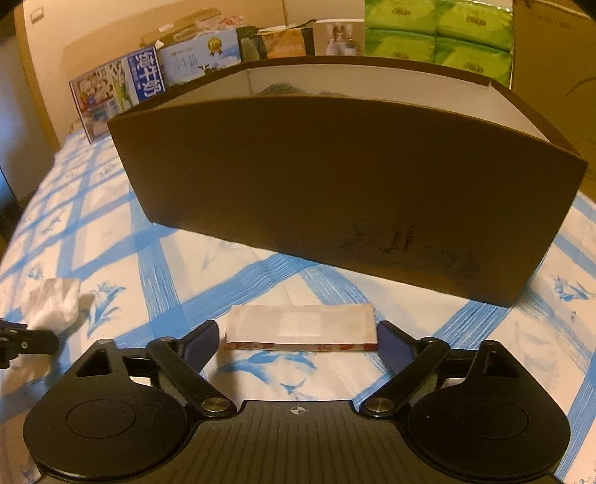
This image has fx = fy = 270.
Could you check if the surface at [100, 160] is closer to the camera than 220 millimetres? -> No
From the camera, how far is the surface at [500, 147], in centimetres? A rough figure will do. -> ~9 centimetres
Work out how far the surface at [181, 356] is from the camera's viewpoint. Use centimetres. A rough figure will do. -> ~9 centimetres
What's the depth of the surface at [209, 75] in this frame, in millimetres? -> ~281 millimetres
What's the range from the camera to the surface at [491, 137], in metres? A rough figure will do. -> ~0.09 metres
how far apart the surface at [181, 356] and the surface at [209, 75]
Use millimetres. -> ~331 millimetres
